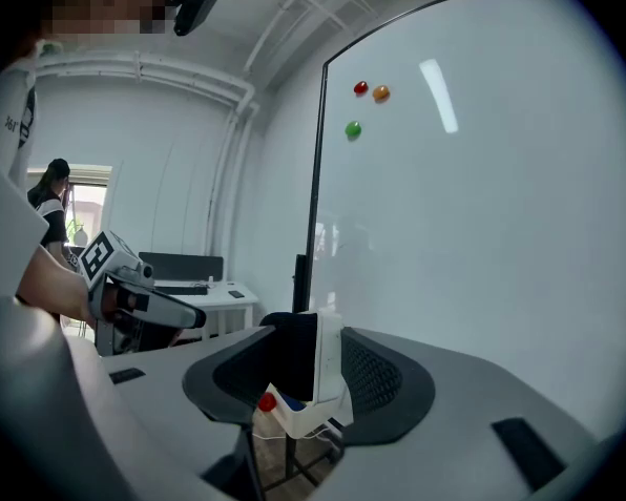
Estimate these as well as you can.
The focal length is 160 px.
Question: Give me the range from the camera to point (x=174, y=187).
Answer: 121.2 centimeters

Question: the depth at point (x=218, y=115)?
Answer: 136.5 centimeters

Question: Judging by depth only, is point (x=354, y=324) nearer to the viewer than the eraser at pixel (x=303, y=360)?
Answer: No

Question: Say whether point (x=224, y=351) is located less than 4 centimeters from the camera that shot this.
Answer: No

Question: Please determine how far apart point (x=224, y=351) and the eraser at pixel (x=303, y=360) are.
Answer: 5.8 centimeters

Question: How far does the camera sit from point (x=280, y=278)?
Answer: 107.9 centimeters

